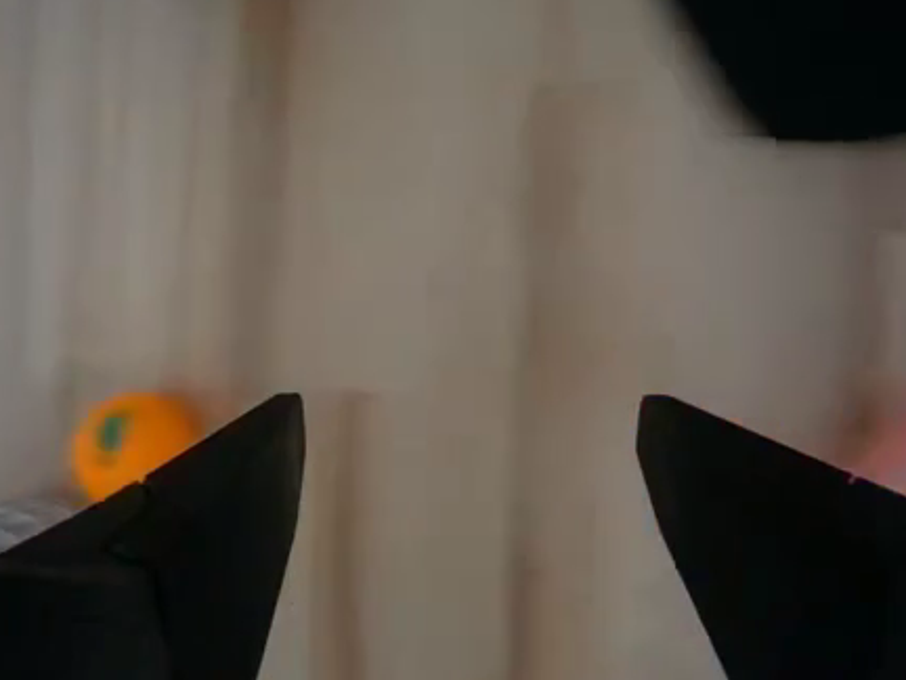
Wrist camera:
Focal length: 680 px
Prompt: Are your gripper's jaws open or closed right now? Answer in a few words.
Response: Open

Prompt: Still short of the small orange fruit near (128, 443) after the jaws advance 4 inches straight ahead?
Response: yes

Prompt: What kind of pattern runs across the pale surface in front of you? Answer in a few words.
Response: Blurry brownish streaks

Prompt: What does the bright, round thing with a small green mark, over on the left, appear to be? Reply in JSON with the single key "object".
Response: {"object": "orange"}

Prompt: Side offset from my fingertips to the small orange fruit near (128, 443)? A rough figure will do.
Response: left by 5 inches

